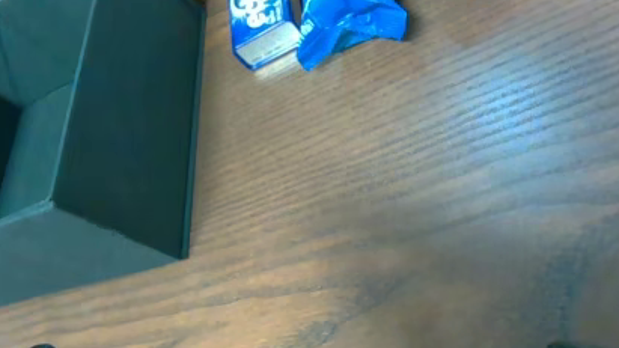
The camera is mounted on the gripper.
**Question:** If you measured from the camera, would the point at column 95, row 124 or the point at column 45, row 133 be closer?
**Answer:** the point at column 95, row 124

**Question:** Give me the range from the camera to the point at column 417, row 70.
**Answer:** 0.231 m

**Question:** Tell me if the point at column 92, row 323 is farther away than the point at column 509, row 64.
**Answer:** yes

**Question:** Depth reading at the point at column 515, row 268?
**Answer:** 0.172 m

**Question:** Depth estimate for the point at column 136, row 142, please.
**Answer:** 0.240 m

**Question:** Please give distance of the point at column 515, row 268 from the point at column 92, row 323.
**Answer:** 0.218 m

